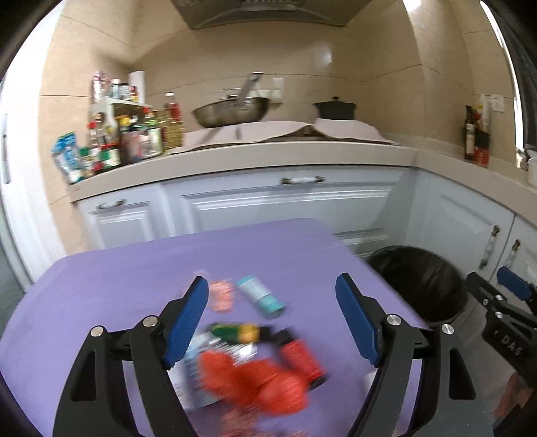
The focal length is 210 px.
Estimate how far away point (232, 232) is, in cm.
43.6
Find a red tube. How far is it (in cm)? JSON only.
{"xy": [301, 356], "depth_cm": 16.1}
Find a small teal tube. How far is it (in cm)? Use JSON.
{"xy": [260, 295], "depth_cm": 24.9}
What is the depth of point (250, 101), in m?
0.606
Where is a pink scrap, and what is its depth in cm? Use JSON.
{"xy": [222, 294], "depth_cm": 25.9}
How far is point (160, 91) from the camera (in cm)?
81.6
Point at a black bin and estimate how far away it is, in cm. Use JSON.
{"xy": [416, 278], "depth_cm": 43.9}
